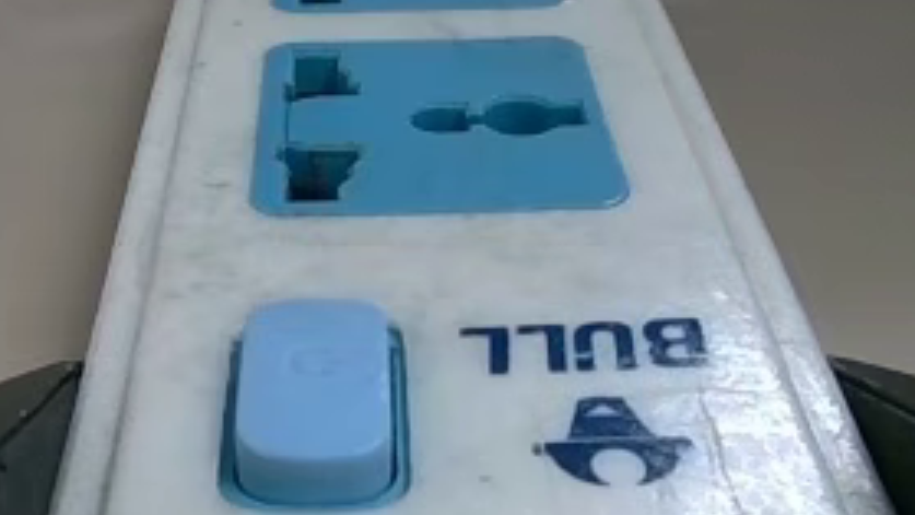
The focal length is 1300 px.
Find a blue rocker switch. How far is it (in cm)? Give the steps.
Position in the image: (313, 401)
Opposite edges: (227, 405), (405, 405)
Size in pixels = 405 − 227 = 178 px
True size ≈ 1.2 cm
Depth = focal length × true size / size in pixels = 1300 × 1.2 / 178 = 8.8 cm
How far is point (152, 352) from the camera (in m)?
0.095
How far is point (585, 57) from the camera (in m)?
0.131
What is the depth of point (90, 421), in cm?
9.0
